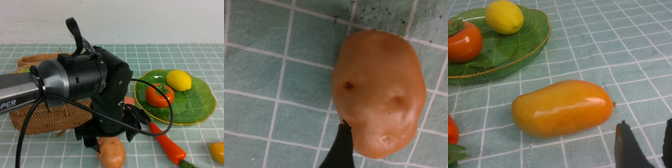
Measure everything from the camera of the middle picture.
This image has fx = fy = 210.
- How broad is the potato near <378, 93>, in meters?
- Around 0.063 m.
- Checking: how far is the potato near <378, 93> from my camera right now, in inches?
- Around 5.1 in.
